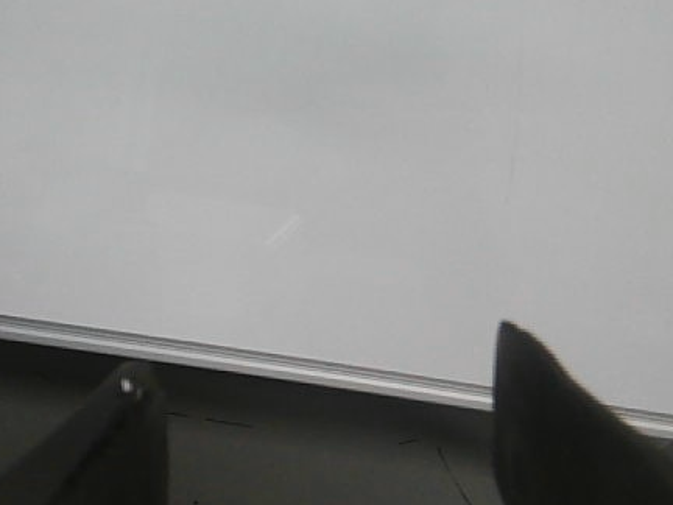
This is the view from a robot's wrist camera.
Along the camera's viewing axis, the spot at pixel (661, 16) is 0.376 m out.
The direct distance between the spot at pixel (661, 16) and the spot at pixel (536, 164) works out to 0.094 m.
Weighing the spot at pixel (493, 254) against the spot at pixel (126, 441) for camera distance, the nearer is the spot at pixel (126, 441).
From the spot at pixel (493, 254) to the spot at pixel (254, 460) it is 0.809 m.
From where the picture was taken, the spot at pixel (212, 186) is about 0.440 m away.
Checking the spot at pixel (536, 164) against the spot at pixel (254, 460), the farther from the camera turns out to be the spot at pixel (254, 460).
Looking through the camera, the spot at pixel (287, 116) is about 0.416 m away.
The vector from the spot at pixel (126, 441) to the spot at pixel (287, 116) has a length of 0.335 m.
